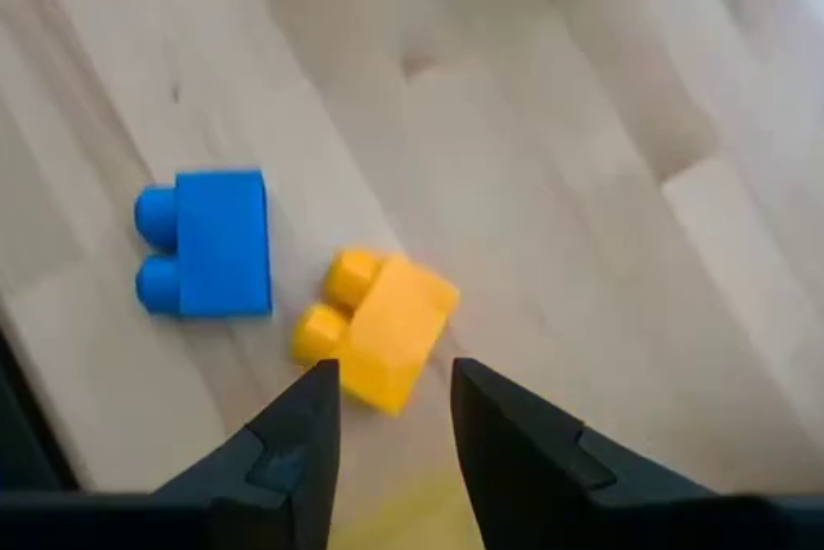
**I'm about to grab the blue block at x=201, y=219. How wide is it? A rough figure will do.**
About 5 cm.

**At what distance from the camera does the blue block at x=201, y=219 appear? A rough figure will do.**
About 23 cm.

